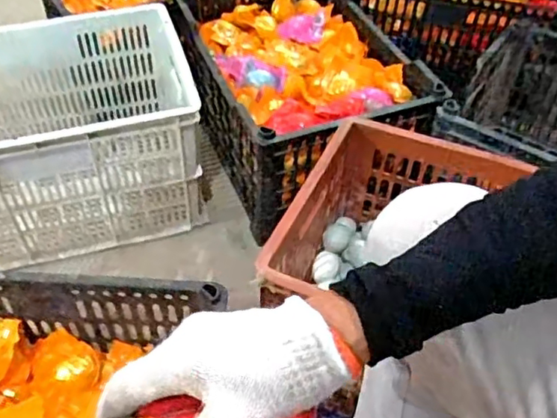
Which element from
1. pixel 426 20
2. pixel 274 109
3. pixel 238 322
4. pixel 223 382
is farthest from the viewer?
pixel 426 20

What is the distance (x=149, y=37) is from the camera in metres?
1.03

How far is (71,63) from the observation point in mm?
1021

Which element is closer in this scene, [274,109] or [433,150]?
[433,150]

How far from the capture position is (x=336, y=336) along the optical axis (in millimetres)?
324

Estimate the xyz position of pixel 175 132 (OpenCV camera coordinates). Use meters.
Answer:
(-0.152, -0.112, 0.837)

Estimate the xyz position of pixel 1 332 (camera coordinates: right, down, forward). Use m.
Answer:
(-0.333, 0.148, 0.669)

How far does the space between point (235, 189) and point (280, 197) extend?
18.2 cm

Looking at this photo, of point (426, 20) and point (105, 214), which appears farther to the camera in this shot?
point (426, 20)

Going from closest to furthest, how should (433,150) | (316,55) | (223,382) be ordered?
(223,382) < (433,150) < (316,55)

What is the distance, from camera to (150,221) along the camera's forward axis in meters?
0.98

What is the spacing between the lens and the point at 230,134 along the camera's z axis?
3.256ft

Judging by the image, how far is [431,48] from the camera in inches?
46.89

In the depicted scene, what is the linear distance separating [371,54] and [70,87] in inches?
21.69

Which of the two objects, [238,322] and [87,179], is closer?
[238,322]

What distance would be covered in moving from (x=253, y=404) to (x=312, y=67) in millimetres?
765

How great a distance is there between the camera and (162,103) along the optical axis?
3.721 feet

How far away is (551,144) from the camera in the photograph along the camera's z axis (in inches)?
43.65

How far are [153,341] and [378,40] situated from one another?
640 millimetres

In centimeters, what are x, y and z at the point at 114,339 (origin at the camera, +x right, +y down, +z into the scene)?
(-20.9, 16.5, 71.8)

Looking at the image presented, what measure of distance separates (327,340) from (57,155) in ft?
1.99

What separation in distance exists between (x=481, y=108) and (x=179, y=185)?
0.59 m

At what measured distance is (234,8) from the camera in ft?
3.74
